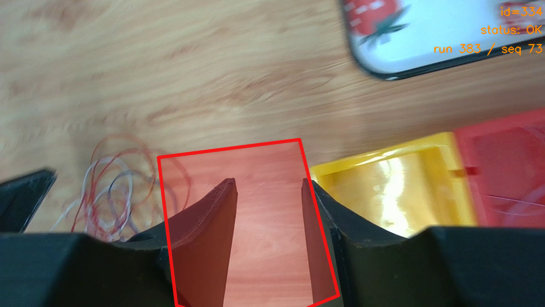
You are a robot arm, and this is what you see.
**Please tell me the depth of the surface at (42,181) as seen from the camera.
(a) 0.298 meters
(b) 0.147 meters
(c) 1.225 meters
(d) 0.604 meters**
a

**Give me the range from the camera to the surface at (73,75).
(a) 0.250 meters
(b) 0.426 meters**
b

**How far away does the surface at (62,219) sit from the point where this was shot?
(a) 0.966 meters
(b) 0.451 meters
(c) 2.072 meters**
b

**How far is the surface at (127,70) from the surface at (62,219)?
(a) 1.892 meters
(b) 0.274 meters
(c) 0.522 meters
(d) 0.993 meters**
b

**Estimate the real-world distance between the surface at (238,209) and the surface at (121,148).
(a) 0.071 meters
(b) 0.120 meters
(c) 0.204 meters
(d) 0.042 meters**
c

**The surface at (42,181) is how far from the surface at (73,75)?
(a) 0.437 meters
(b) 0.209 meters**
b

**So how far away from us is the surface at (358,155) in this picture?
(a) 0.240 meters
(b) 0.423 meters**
a

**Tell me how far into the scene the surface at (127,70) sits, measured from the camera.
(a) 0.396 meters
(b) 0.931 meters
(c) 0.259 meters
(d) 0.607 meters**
a

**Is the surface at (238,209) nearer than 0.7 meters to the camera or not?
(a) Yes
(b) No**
a

